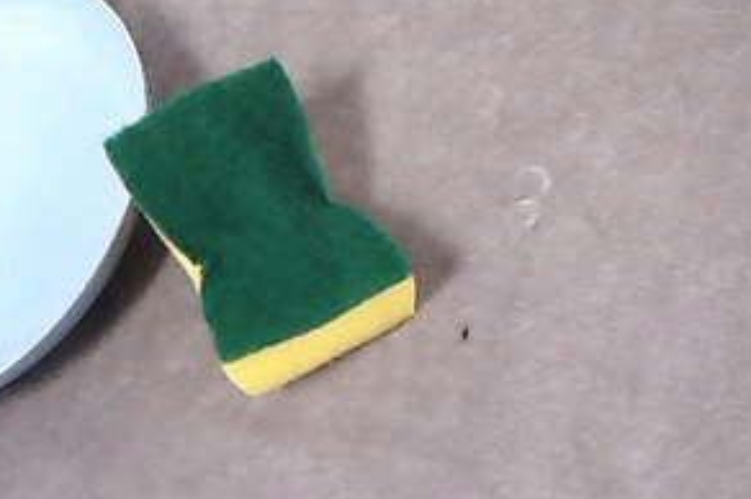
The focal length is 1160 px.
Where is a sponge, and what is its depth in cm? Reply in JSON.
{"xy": [299, 276], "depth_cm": 36.8}
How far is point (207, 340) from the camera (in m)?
0.414
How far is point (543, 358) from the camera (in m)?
0.359
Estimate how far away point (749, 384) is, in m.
0.331
